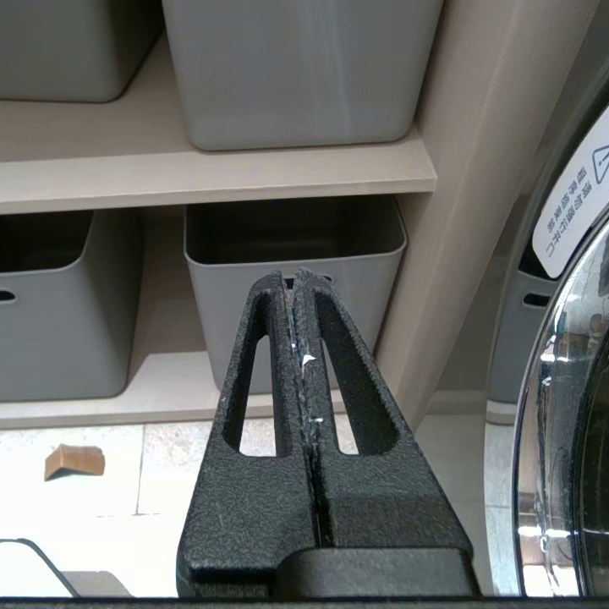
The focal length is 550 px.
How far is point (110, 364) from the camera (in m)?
0.784
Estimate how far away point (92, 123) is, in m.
0.605
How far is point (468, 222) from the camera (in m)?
0.487
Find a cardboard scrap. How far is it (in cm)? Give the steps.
Location: (71, 459)
Opposite edges: (45, 463), (104, 457)
Span in pixels = sqrt((104 - 45)^2 + (463 - 457)^2) = 59 px
True span: about 8.7 cm
Depth = focal length * true span / span in pixels = 550 * 8.7 / 59 = 81.1 cm
